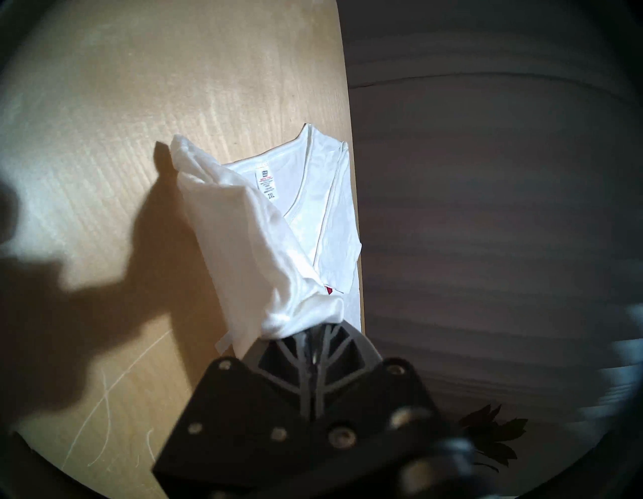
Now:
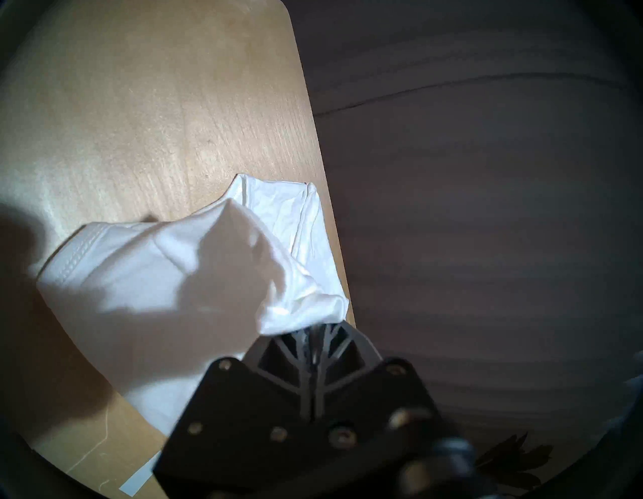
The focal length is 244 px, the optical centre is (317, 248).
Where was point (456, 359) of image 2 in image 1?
[435, 327]
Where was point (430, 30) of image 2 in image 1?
[442, 27]
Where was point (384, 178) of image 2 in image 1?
[387, 155]
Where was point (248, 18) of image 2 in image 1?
[315, 6]
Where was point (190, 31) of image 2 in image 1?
[284, 11]
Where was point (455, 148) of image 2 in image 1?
[452, 134]
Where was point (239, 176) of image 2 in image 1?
[307, 125]
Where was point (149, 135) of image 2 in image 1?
[264, 82]
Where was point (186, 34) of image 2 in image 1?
[283, 13]
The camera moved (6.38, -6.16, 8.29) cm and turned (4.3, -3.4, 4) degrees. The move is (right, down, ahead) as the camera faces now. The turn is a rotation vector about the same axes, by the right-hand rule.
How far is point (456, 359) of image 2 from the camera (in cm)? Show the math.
Match in image 1: (435, 327)
Lens distortion: too large to triangulate
Depth by eye: about 99.0 cm
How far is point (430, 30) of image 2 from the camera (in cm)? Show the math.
Match in image 1: (442, 27)
Lens distortion: too large to triangulate
Depth by eye: about 57.6 cm
